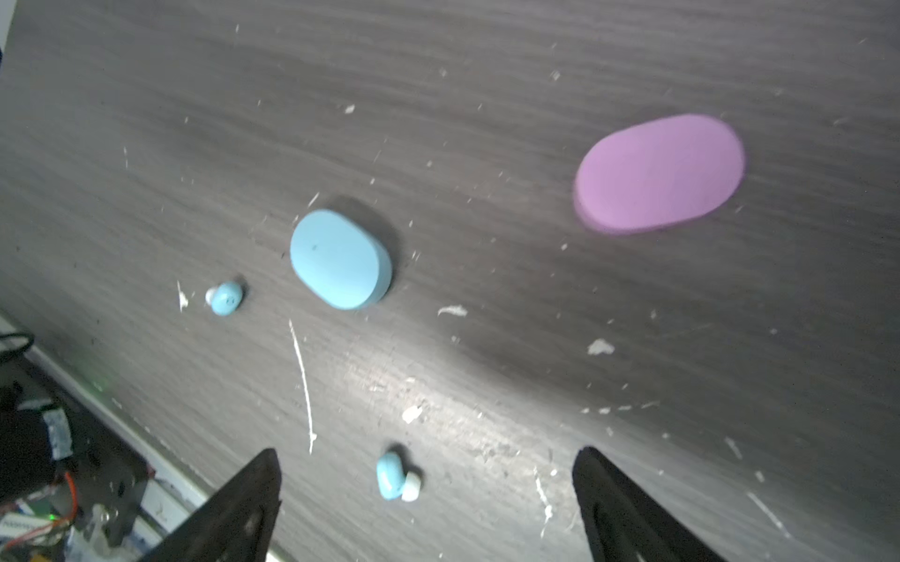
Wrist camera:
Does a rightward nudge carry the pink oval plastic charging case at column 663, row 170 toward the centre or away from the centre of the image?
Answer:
away from the centre
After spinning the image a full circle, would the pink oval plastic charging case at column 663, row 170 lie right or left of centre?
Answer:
right
